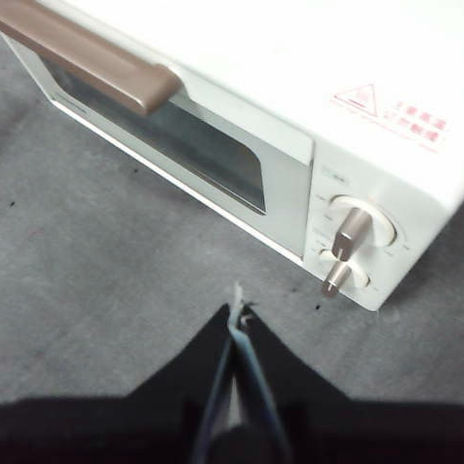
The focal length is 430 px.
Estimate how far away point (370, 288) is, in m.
0.284
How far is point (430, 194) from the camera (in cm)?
17.2
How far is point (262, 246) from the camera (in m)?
0.380
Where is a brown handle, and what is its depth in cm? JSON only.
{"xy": [79, 57], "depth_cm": 22.5}
